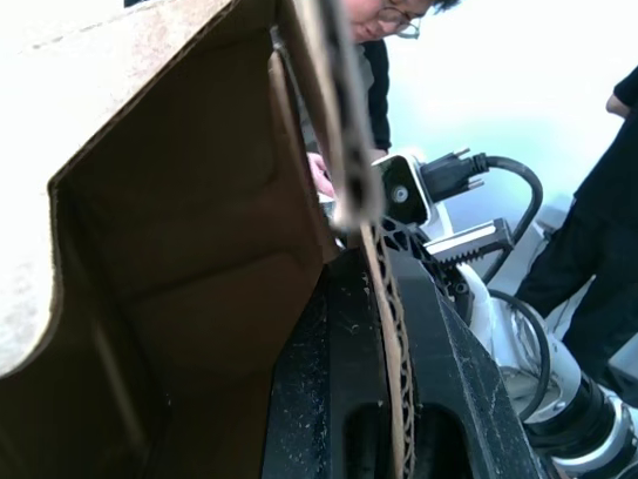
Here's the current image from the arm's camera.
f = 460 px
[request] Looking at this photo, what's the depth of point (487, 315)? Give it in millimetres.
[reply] Somewhere near 259mm.
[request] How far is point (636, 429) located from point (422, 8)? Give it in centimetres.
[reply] That's roughly 72cm.
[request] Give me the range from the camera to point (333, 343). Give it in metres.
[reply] About 0.07m from the camera.
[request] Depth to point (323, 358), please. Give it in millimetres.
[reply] Around 65mm.
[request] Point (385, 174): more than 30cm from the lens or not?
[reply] no
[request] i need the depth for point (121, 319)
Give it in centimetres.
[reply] The camera is 16cm from point (121, 319).
